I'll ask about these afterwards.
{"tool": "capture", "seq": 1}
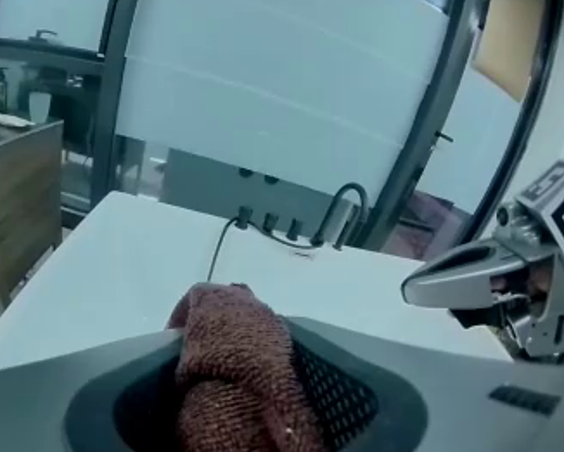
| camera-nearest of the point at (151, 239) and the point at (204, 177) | The point at (151, 239). |
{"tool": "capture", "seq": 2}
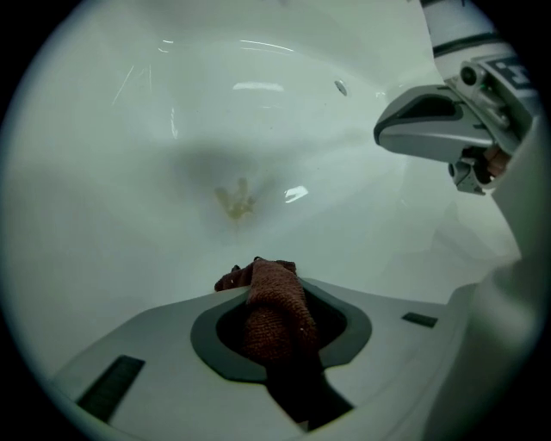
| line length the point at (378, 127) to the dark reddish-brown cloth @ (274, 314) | 16 centimetres. |
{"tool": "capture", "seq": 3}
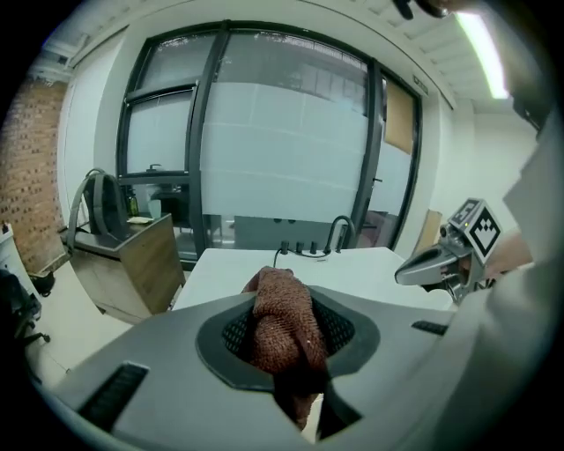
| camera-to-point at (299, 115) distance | 96 centimetres. |
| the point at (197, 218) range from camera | 104 centimetres. |
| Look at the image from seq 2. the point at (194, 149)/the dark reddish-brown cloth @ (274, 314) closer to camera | The dark reddish-brown cloth @ (274, 314). |
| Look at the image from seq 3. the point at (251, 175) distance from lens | 108 centimetres. |
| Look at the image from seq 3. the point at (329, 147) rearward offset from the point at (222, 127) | 24 centimetres. |
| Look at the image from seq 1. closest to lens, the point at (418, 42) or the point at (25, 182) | The point at (25, 182). |
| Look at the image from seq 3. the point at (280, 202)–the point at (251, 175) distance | 35 centimetres. |
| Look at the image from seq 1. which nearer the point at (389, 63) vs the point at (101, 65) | The point at (101, 65). |
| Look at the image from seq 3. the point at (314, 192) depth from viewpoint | 125 centimetres. |
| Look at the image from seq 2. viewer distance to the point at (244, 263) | 18 centimetres. |
